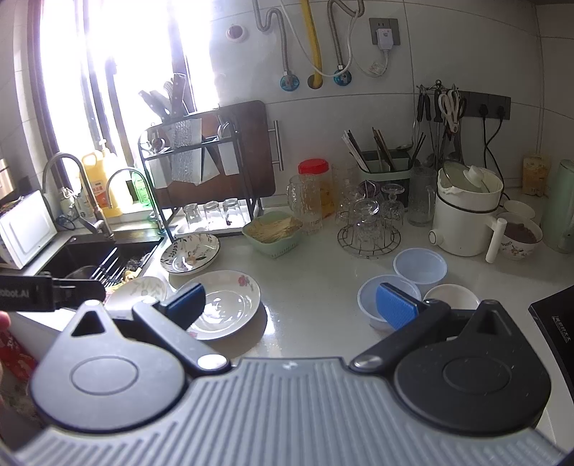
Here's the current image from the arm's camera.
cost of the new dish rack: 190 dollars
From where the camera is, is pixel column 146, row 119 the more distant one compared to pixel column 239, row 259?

Yes

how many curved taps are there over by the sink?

two taps

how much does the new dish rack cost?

the new dish rack costs 190 dollars.

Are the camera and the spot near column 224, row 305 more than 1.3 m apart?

No

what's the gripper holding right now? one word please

nothing

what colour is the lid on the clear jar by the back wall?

it's red

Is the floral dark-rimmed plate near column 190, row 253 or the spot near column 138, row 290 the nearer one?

The spot near column 138, row 290

